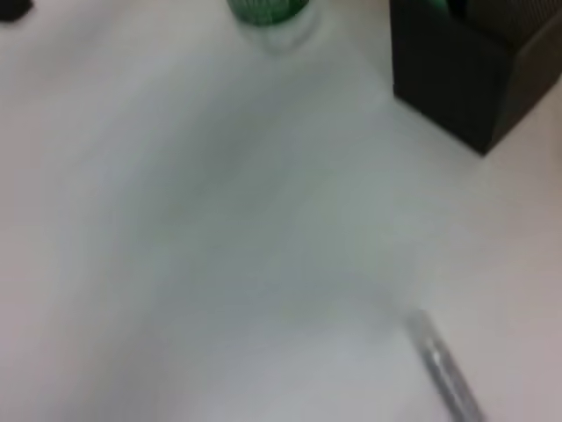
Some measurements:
Relative to the camera, the pen holder at 465,71 sits at a depth of 26 centimetres.
Of pixel 79,19 and pixel 174,328, the one with the larger depth is pixel 79,19.
The distance from the camera to the glue at 448,373 is 29 centimetres.
